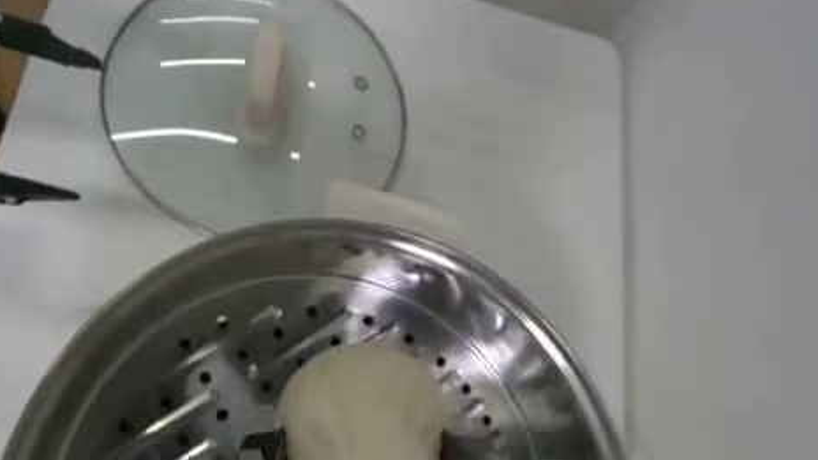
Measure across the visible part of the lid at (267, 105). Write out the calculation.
True span ≈ 28.2 cm
Endpoints: (103, 105), (402, 105)
Span in pixels = 402 - 103 = 299 px
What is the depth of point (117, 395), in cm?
30.7
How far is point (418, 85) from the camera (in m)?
0.586
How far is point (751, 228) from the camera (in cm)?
45.5
